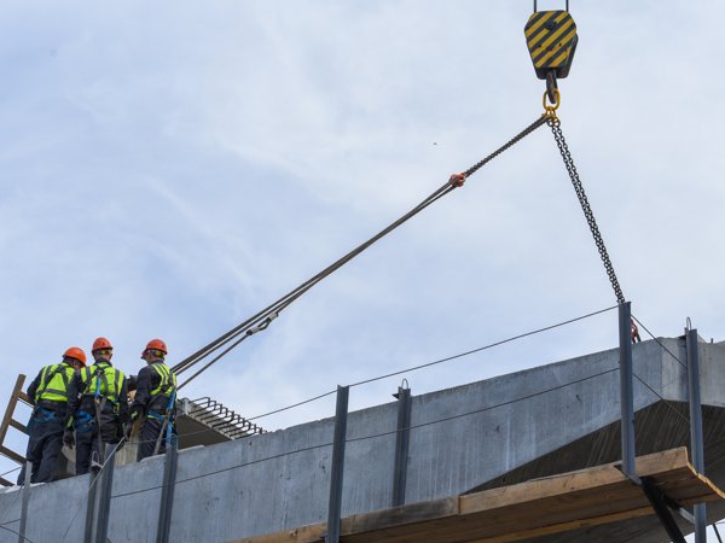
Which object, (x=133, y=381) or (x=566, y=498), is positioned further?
(x=133, y=381)

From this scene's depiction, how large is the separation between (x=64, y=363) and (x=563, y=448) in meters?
7.60

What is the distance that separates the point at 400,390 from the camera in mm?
15781

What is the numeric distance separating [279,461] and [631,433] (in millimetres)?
4157

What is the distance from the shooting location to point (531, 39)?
20114 mm

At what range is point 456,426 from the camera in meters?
15.4

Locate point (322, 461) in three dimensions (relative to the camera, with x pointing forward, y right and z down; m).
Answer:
(16.03, -0.39, 1.82)

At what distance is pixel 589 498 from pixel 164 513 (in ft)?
16.3

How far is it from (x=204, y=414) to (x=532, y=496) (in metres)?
9.65

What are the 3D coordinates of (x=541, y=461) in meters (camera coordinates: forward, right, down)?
(15.03, 1.60, 1.70)

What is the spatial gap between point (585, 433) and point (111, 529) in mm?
5366

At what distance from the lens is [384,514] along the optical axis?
48.1 feet

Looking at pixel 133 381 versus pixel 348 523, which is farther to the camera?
pixel 133 381

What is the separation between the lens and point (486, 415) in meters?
15.3

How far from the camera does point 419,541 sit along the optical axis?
14.9 m

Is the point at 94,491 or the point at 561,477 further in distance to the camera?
the point at 94,491

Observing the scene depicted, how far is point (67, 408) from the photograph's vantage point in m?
19.6

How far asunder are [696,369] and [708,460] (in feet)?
5.01

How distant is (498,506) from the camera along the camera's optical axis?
554 inches

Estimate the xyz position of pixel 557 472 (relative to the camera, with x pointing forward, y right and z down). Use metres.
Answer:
(15.33, 1.78, 1.84)

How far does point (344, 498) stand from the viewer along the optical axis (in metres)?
15.7
